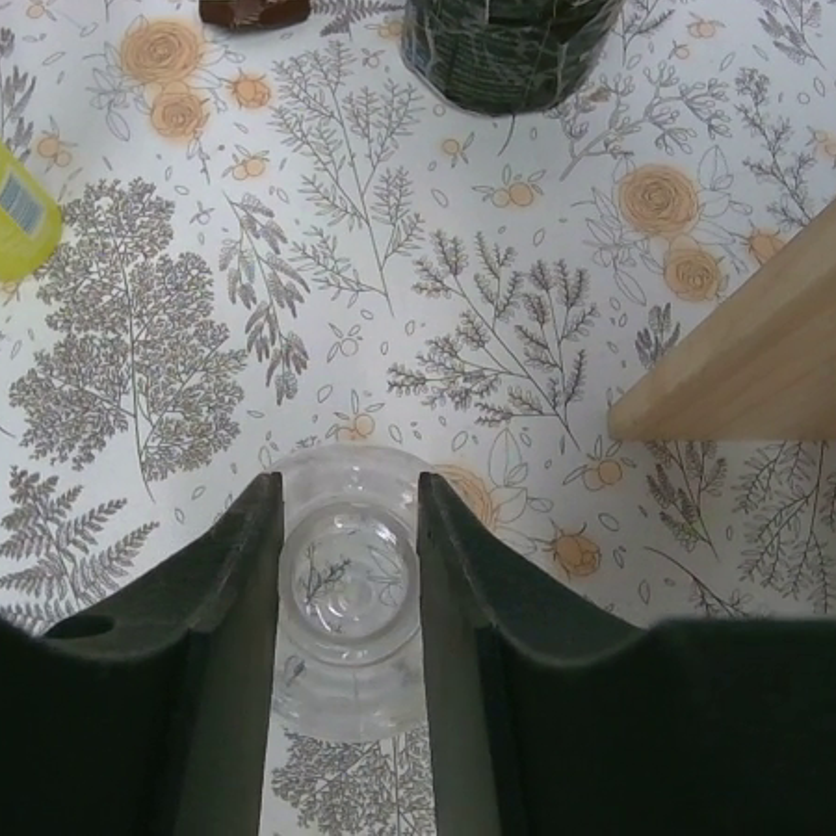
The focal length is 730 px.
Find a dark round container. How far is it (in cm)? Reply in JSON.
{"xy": [517, 10], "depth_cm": 29.8}
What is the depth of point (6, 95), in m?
0.377
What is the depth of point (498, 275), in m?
0.340
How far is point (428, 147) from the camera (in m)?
0.361
